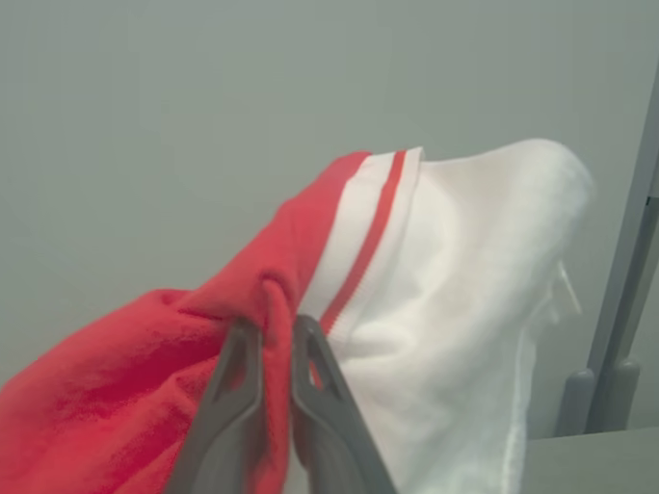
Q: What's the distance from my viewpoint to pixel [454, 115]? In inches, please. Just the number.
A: 20.8
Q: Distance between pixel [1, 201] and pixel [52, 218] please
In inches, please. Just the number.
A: 2.1
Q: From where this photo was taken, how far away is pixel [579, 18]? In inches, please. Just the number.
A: 20.3
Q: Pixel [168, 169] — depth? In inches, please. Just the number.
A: 19.3
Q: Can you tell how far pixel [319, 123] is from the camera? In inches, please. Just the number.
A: 19.9
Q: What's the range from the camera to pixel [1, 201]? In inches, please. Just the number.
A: 18.4
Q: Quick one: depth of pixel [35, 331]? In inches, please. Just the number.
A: 20.8
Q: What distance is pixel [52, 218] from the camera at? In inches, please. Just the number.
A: 19.1
